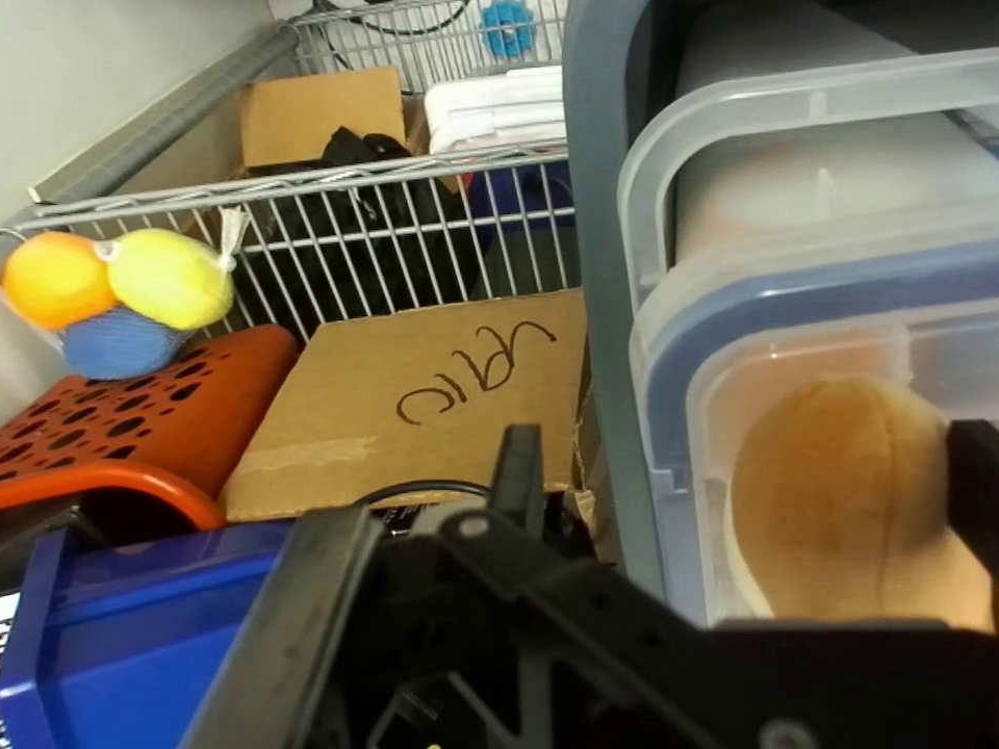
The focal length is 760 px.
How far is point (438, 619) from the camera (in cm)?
11.4
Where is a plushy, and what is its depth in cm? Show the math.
Pixel: (53, 282)
Edge pixels: (7, 297), (102, 262)
Apparent size = √((102 − 7)² + (297 − 262)²) = 101 px
Physical size ≈ 7.5 cm
Distance from the camera = focal length × physical size / apparent size = 760 × 7.5 / 101 = 56.4 cm
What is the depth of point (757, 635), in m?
0.095
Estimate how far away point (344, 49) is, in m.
1.159
